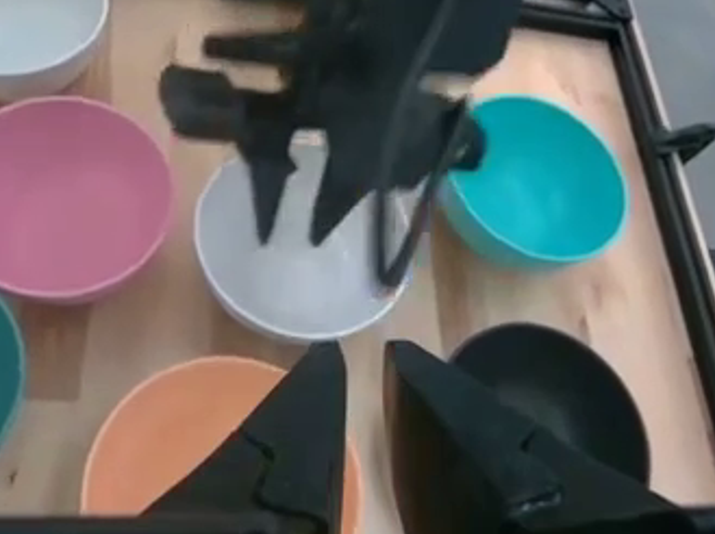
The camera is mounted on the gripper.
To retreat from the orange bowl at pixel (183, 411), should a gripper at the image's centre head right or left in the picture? right
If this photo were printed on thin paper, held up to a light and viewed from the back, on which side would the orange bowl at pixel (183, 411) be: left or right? right
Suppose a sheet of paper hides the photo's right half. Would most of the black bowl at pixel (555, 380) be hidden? yes
